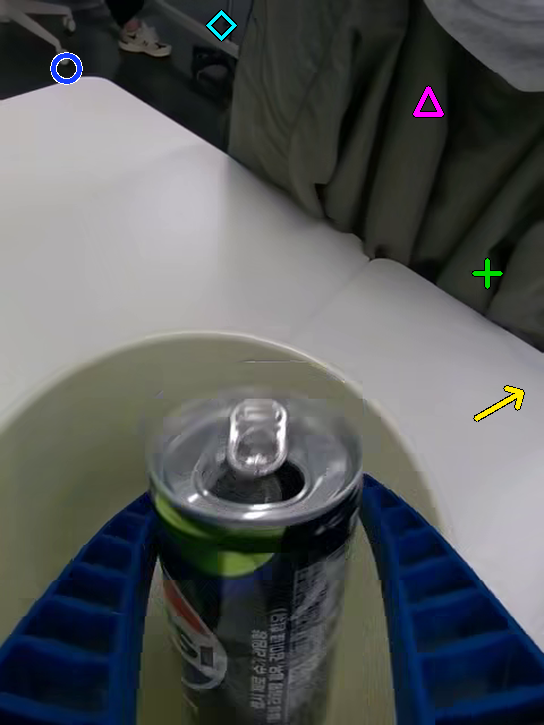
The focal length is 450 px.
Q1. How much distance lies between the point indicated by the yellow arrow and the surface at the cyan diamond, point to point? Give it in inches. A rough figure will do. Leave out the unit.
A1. 113

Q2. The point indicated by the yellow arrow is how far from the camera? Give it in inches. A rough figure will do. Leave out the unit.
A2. 21

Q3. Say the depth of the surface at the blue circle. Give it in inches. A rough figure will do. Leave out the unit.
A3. 93

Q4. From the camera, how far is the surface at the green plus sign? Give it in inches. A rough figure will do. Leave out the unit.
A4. 22

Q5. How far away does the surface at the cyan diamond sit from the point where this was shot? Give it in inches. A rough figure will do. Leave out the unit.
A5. 100

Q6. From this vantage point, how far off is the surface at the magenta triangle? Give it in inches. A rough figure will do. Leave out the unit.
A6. 17

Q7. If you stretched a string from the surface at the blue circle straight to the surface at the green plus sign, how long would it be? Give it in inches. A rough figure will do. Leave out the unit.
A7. 106

